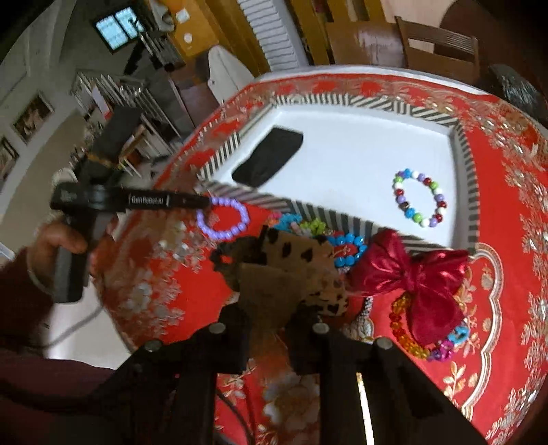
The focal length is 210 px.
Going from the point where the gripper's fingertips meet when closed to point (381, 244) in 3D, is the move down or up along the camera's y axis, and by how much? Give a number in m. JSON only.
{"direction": "up", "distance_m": 0.028}

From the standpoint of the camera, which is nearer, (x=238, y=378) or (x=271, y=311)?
(x=271, y=311)

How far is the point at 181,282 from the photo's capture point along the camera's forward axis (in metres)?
0.24

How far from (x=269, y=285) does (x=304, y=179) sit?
18.4 cm

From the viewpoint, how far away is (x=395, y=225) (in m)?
0.18

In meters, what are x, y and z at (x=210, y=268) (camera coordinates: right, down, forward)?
(-0.062, 0.039, 0.231)

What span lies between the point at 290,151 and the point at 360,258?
0.17 meters

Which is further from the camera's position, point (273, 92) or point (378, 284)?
point (273, 92)

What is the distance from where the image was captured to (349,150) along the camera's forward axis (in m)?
0.25

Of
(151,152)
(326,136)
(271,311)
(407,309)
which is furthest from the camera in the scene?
(151,152)

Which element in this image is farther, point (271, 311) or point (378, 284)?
point (378, 284)

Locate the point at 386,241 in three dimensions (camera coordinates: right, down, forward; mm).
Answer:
(95, 6, 144)

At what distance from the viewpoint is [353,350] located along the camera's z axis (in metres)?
0.06

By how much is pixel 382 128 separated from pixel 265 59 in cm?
108.3

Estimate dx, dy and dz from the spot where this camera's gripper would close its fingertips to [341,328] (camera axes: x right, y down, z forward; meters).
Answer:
(0.060, 0.039, 0.019)

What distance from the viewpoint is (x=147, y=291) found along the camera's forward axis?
249 mm

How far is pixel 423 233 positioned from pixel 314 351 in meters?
0.17

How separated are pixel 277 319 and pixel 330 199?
0.16m

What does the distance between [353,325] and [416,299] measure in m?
0.06

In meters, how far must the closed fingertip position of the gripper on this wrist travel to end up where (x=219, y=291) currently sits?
0.10

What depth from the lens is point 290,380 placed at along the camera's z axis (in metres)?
0.14

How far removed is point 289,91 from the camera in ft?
1.37

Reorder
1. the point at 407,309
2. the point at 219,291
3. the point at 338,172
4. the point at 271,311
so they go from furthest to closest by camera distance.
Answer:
the point at 338,172, the point at 219,291, the point at 407,309, the point at 271,311

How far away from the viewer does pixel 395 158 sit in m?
0.21

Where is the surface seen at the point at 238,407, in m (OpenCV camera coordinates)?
(-0.024, 0.156, 0.141)

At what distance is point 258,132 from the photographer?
0.34 metres

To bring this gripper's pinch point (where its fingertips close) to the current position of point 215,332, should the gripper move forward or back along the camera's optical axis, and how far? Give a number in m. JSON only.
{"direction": "back", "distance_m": 0.055}
